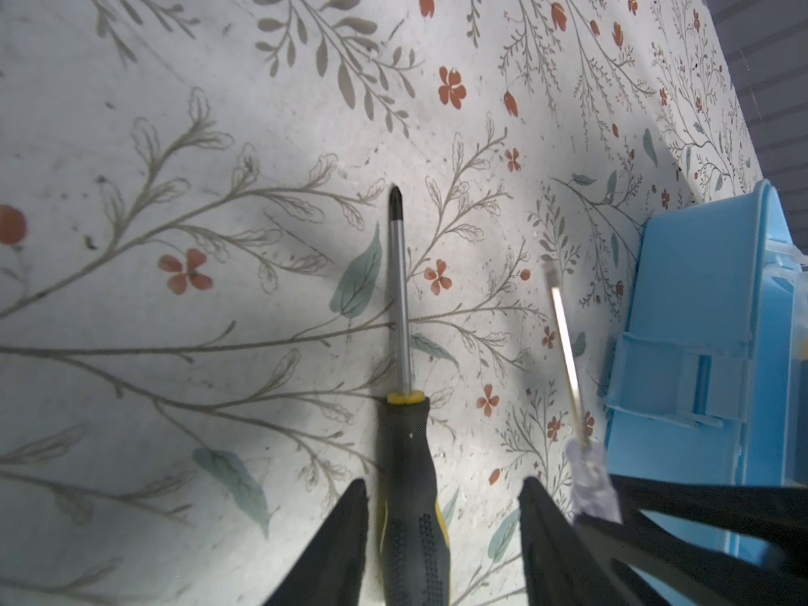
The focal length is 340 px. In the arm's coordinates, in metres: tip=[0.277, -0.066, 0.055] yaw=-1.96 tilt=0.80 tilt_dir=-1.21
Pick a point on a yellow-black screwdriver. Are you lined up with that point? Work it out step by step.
Yellow-black screwdriver: pixel (411, 472)
Going straight down, the gripper lands at: (382, 461)
Offset right in the image ≈ 0.008 m
Offset up in the image ≈ -0.003 m
Image right, in the arm's axes = (cos(yaw), sin(yaw)) = (cos(-1.96), sin(-1.96)) = (-0.379, -0.925)
Image up, in the arm's axes = (-sin(yaw), cos(yaw)) = (0.925, -0.379)
Move = offset right × image right + offset up × image up = 0.008 × (-0.379, -0.925) + (-0.003) × (0.925, -0.379) = (-0.006, -0.006) m
Target = tip + move = (0.277, -0.066) + (-0.006, -0.006) = (0.271, -0.072) m
Length of the move = √((-0.006)² + (-0.006)²) = 0.008 m
Lined up (within 0.02 m)? 0.008 < 0.02, so yes
